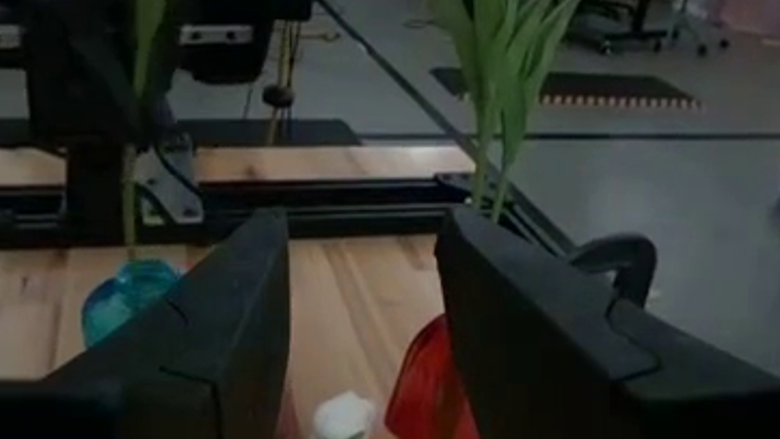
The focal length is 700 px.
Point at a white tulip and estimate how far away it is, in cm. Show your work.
Pixel: (344, 418)
Edge pixels: (315, 417), (372, 427)
Apparent span = √((372 - 315)² + (427 - 417)²) = 58 px
True span ≈ 3.3 cm
Depth = focal length × true span / apparent span = 700 × 3.3 / 58 = 39.8 cm
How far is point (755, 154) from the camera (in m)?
3.091
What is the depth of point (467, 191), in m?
0.682
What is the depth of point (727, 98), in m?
3.761
